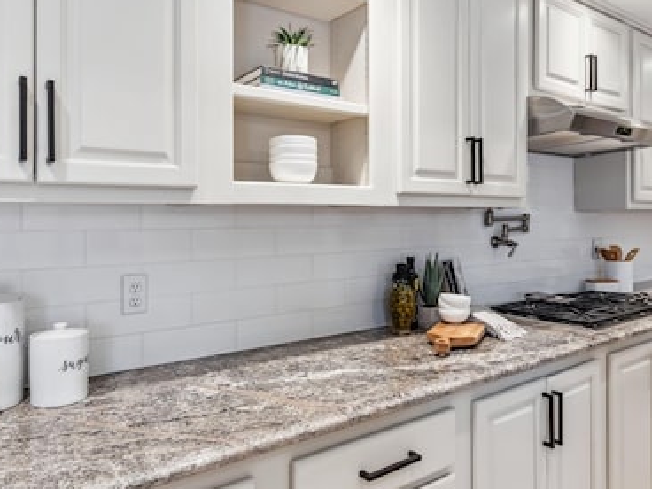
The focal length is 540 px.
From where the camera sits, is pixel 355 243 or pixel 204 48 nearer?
pixel 204 48

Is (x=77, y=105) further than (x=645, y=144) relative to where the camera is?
No

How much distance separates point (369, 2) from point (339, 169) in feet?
1.78

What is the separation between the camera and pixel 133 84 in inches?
48.6

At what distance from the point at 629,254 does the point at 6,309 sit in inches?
113

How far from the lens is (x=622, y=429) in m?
2.03

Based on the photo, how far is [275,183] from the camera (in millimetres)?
1522

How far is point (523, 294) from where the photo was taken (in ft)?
8.65

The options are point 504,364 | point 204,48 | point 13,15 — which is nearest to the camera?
point 13,15

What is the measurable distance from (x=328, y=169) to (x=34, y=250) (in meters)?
0.93

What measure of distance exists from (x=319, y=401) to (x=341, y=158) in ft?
2.79

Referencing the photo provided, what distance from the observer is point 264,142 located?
5.82ft

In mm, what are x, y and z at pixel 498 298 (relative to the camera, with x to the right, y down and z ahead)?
(816, 250, 2521)

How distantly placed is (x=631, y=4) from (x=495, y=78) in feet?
3.51

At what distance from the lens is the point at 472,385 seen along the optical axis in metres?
1.47

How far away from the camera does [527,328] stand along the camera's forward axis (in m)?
2.05

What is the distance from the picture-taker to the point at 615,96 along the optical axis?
252cm

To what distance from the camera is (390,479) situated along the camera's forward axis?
1.33 metres

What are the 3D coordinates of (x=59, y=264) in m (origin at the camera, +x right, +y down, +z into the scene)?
(-0.70, 0.05, 1.45)

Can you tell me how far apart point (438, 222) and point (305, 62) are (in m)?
0.97

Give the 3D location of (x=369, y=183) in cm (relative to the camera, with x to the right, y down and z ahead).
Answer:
(14, -19, 168)

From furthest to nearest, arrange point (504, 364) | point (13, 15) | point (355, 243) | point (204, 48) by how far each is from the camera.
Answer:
point (355, 243), point (504, 364), point (204, 48), point (13, 15)

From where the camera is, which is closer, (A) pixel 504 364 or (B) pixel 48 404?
(B) pixel 48 404
